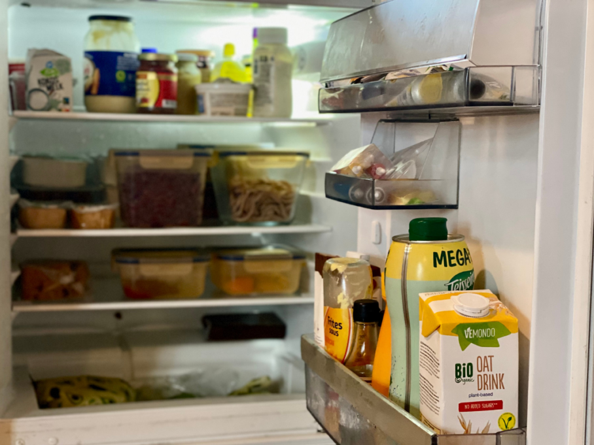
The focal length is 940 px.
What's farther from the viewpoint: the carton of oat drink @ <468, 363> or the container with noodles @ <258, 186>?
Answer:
the container with noodles
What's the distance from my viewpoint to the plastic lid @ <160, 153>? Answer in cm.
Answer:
170.6 cm
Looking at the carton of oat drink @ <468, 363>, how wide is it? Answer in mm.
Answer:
108 mm
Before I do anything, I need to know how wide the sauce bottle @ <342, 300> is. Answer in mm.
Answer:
58 mm
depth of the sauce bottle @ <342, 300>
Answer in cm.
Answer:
115.6 cm
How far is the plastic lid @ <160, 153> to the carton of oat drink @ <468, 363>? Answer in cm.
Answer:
84.1 cm
